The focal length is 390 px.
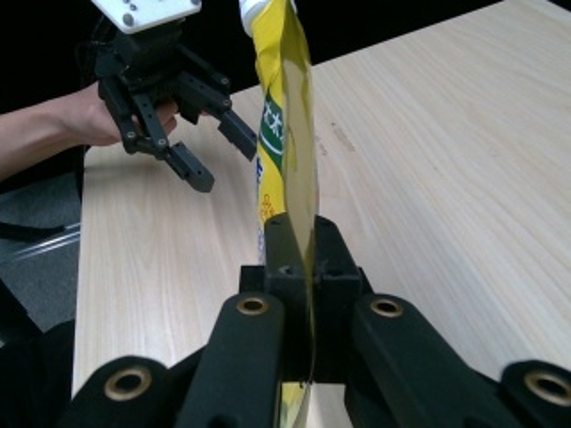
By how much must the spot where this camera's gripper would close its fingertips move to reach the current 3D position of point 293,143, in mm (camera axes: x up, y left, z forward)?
(23, -1, -19)

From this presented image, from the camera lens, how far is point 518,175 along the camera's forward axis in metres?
0.339

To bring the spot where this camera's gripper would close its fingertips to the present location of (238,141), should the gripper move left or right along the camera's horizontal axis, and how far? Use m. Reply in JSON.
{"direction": "left", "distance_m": 0.040}

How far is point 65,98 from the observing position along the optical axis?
0.364m

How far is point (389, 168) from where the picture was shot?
36.9 centimetres

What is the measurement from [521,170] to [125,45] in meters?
0.333

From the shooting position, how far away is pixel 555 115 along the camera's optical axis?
0.374 m

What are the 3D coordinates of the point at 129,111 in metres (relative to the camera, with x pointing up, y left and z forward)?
(0.077, 0.117, 0.283)

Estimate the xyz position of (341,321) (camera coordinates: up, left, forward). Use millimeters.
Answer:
(-22, -11, 79)

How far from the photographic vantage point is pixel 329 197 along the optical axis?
36.0 centimetres

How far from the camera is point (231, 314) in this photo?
68 millimetres

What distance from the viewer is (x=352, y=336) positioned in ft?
0.244

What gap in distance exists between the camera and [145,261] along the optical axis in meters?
0.349

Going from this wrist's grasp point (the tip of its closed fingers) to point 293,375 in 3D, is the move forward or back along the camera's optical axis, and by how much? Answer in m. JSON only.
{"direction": "back", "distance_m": 0.033}

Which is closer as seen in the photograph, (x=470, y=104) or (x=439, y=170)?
(x=439, y=170)

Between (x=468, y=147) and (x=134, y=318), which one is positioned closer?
(x=134, y=318)

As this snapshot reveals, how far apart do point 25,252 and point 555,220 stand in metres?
1.466

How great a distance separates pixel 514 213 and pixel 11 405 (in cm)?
49.0

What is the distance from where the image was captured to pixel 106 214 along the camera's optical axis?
1.304ft

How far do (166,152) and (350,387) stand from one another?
9.44 inches

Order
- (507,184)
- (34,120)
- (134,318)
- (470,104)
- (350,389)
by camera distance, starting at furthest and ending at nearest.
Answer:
1. (470,104)
2. (34,120)
3. (507,184)
4. (134,318)
5. (350,389)

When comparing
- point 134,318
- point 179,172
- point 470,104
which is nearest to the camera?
point 179,172

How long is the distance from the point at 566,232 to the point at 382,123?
187 millimetres

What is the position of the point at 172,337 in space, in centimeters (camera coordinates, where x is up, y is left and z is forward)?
(-9.7, 8.9, 29.8)

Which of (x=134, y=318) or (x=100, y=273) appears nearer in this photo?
(x=134, y=318)

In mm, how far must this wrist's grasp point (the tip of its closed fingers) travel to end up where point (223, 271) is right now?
226

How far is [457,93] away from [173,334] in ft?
1.202
